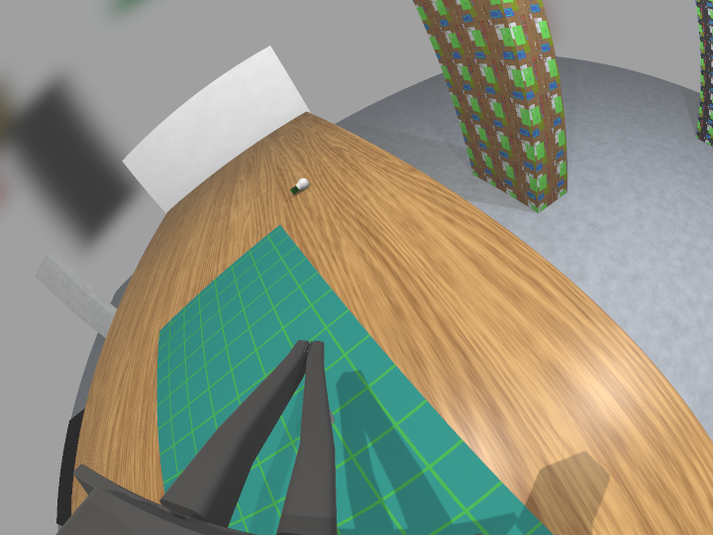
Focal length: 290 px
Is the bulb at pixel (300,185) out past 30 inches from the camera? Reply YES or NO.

NO.

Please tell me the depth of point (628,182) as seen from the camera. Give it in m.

~1.09 metres.

